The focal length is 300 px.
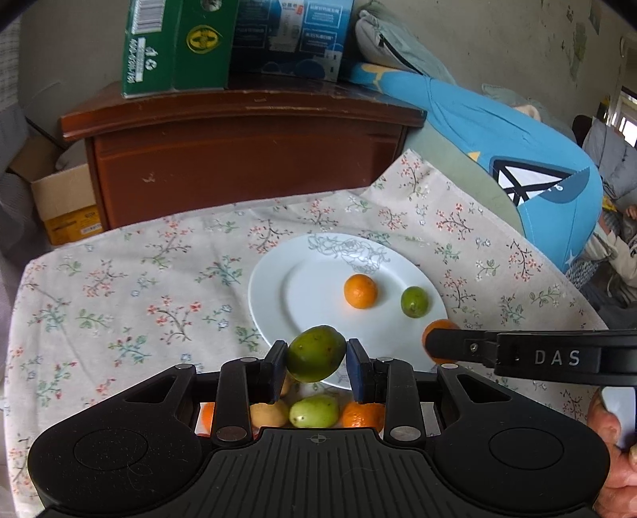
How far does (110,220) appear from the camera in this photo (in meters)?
0.294

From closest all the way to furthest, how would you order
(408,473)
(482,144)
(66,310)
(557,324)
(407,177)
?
(408,473), (66,310), (557,324), (482,144), (407,177)

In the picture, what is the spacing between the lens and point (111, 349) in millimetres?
207

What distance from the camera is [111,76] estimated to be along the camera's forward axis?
421 mm

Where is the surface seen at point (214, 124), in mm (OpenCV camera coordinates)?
(-116, -166, 283)

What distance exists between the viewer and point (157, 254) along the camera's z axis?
11.79 inches

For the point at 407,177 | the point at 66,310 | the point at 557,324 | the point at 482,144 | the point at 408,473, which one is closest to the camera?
the point at 408,473

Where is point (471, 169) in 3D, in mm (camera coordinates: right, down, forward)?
(211, -146, 355)

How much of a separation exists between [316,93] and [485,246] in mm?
292

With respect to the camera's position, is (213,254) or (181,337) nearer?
(181,337)

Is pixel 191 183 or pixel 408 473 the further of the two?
pixel 191 183

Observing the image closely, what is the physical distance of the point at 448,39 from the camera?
2.231 ft

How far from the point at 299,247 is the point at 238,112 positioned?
0.544 feet

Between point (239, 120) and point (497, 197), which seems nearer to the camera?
point (239, 120)

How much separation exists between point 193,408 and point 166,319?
0.192m

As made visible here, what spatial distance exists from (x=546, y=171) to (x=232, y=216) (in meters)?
0.392

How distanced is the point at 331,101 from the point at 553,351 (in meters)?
0.341

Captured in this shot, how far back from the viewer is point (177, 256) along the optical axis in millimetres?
303

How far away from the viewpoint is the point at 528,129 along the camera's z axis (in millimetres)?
266

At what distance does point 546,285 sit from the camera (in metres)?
0.291

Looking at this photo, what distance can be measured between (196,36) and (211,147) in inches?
5.26

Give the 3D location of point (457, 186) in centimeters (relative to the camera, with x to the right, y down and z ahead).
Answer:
(19.9, -12.8, 38.4)

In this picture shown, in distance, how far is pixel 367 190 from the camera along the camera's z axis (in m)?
0.462
